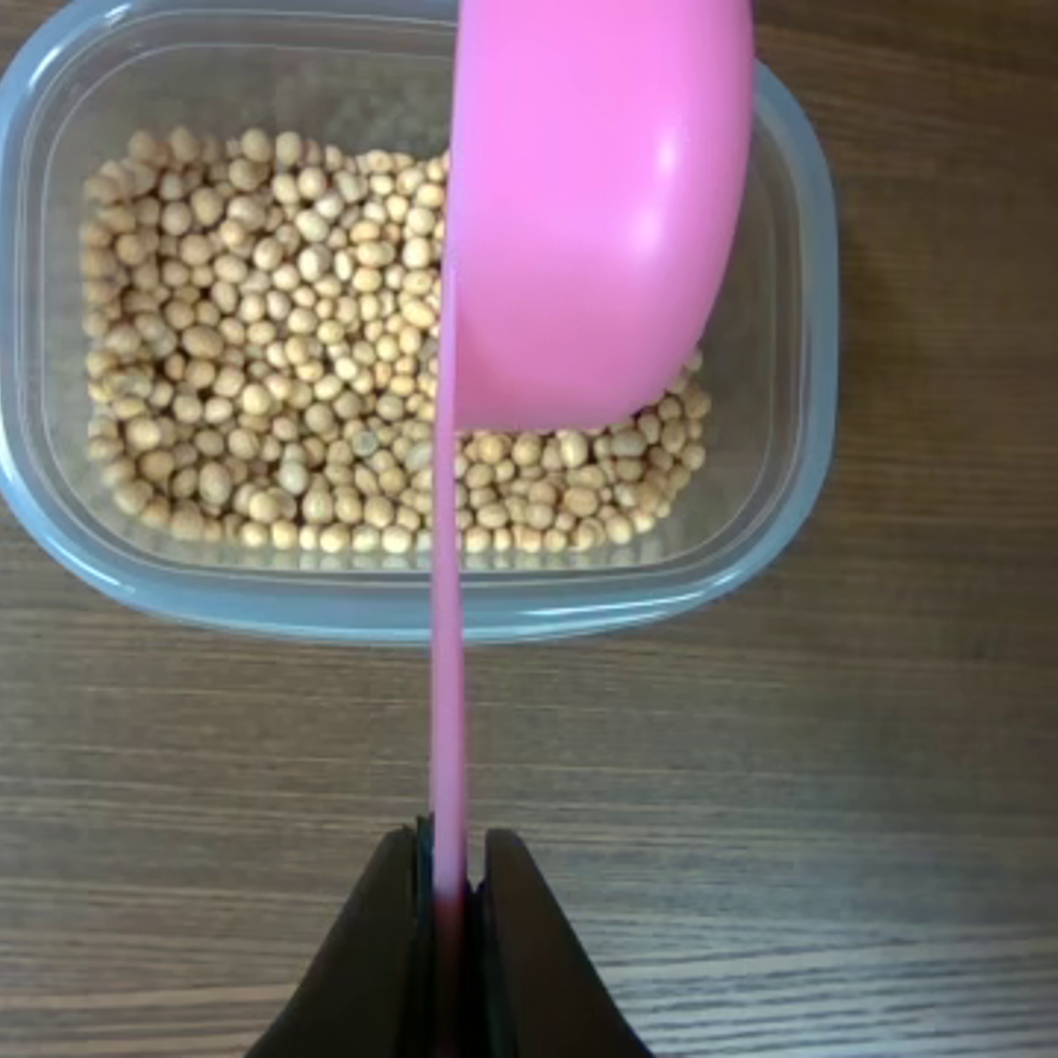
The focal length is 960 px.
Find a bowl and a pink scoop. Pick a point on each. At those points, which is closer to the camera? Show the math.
Bowl: at (324, 69), depth ≈ 18.3 cm
Pink scoop: at (603, 83), depth ≈ 9.6 cm
Depths: 9.6 < 18.3
Closer to the camera: pink scoop
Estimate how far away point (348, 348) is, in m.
0.220
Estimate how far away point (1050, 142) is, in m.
0.280
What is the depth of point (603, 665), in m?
0.258
